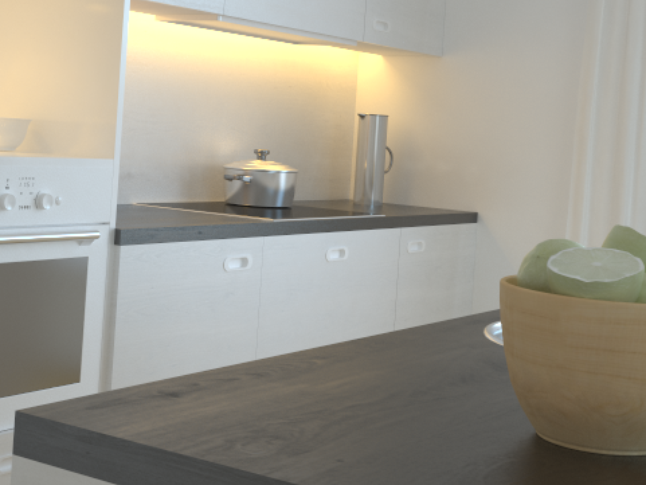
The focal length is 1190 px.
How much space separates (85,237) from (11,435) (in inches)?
18.7

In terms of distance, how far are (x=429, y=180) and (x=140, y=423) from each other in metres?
3.71

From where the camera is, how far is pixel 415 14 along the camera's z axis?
446 centimetres

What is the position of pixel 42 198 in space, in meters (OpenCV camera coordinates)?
(-0.64, -0.10, 2.72)

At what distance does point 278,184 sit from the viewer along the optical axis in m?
4.02

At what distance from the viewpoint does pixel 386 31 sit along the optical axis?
428 cm

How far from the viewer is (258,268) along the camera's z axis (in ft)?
11.3

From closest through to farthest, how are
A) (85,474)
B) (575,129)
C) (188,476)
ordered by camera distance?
(188,476) < (85,474) < (575,129)

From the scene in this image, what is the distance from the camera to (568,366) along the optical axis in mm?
1051

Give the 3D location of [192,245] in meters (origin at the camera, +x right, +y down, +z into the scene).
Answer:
(-0.35, 0.01, 3.18)

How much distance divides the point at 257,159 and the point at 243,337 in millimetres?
876

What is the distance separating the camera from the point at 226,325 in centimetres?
334

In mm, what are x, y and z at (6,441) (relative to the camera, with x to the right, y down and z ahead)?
(-707, 440, 2711)

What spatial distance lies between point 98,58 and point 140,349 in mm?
744

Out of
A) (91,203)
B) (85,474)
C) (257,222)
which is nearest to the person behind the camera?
(85,474)

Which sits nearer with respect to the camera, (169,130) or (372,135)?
(169,130)

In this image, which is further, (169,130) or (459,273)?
(459,273)

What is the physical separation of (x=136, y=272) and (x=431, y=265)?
1.58 m

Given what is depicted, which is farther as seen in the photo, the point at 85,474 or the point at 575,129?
the point at 575,129

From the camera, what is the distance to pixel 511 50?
4505 millimetres

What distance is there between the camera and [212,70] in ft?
13.4

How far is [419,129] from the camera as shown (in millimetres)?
4736

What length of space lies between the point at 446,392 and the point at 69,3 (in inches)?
79.3
